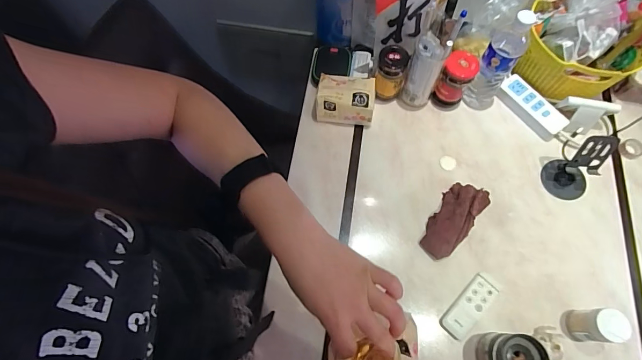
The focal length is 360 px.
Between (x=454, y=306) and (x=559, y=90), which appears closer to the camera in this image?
(x=454, y=306)

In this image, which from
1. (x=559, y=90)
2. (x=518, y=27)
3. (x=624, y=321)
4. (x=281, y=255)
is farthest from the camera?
(x=559, y=90)

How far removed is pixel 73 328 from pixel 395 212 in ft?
1.966

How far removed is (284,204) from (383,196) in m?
0.440

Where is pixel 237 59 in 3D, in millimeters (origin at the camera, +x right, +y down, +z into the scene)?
(-270, -391, 1174)

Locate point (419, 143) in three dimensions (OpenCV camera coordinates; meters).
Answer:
(0.223, -0.083, 0.822)

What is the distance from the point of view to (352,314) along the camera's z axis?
33.3 cm

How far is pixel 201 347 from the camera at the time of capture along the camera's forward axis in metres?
0.399

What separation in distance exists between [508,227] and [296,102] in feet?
2.654

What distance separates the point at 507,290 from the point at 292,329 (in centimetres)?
40.8

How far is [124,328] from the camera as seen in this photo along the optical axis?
257mm

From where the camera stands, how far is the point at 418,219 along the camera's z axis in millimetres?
737

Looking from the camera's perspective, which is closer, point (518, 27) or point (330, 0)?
point (518, 27)

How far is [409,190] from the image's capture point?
764mm

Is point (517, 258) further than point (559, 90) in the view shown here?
No

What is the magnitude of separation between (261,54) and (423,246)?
0.799 m

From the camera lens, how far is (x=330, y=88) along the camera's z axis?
771mm

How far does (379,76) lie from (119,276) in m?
0.667

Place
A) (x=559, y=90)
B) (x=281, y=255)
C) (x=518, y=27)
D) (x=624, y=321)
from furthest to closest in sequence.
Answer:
(x=559, y=90) > (x=518, y=27) > (x=624, y=321) > (x=281, y=255)

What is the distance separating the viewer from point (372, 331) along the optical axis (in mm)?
349

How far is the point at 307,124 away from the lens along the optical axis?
82.6 centimetres

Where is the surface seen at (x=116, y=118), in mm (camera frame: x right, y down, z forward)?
(-178, -53, 315)

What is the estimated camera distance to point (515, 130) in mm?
815
